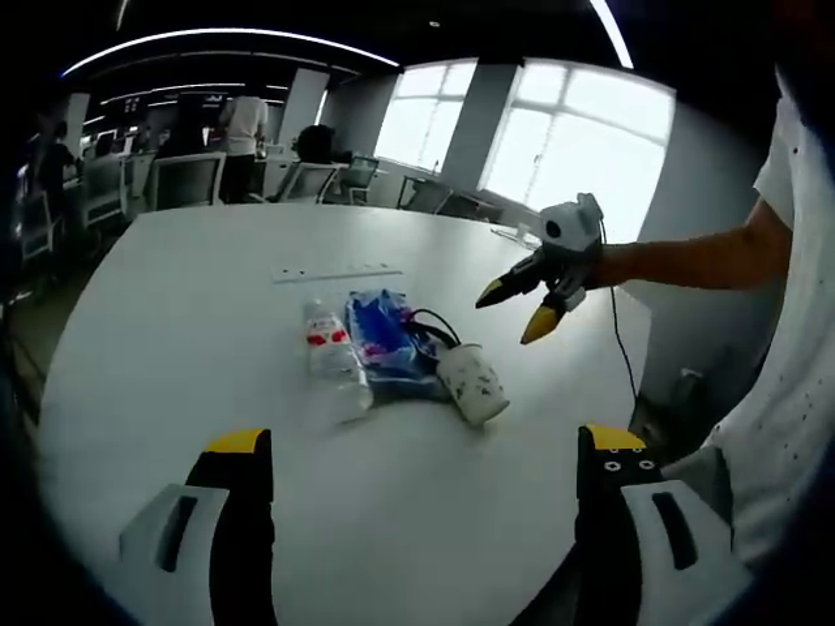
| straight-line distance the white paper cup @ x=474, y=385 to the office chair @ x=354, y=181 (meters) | 3.187 |
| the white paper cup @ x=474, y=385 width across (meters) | 0.054 |
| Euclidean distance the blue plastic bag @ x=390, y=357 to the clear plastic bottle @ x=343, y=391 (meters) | 0.079 |
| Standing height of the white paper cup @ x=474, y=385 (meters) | 0.067 |
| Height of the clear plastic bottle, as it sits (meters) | 0.055 |
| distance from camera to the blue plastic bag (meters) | 0.319 |
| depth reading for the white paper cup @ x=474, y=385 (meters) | 0.297 |
